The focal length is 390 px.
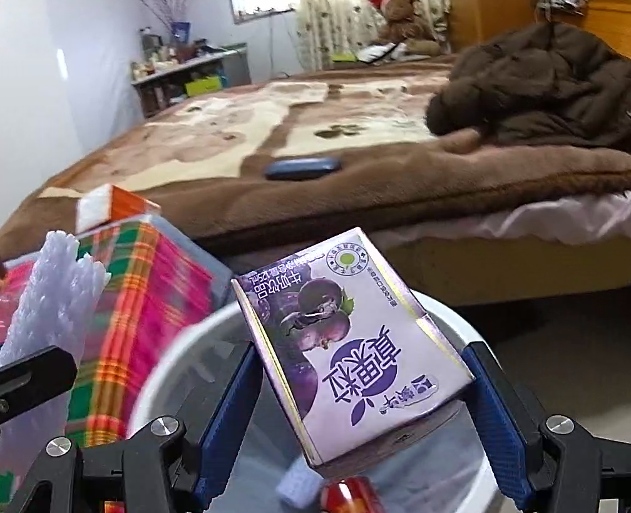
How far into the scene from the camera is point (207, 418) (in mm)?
81

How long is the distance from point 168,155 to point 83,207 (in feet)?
1.59

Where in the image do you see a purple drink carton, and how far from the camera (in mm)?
[353,346], 107 mm

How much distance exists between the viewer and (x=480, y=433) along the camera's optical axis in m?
0.09

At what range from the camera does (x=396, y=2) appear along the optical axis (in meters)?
2.04

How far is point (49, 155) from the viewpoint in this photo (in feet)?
5.16

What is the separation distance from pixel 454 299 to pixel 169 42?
2.75m

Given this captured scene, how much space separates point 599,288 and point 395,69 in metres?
1.32

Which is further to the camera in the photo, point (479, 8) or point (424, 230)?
point (479, 8)

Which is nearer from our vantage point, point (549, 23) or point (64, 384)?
point (64, 384)

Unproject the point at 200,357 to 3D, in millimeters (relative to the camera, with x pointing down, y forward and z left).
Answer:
(78, 287, 91)

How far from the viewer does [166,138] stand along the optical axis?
3.915ft

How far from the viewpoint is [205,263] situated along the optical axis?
56.7 centimetres

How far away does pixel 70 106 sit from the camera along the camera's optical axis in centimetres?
169.4

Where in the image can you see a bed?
[366,151]

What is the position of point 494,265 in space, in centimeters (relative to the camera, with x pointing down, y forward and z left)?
(1.5, 57.1, -28.3)

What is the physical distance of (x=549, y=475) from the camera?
59 millimetres

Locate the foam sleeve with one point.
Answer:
(53, 302)

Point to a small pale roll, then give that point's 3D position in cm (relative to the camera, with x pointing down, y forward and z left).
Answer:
(298, 487), at (18.6, 27.4, 1.8)

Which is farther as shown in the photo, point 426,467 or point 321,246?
point 426,467

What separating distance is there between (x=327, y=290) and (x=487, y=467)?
0.423ft
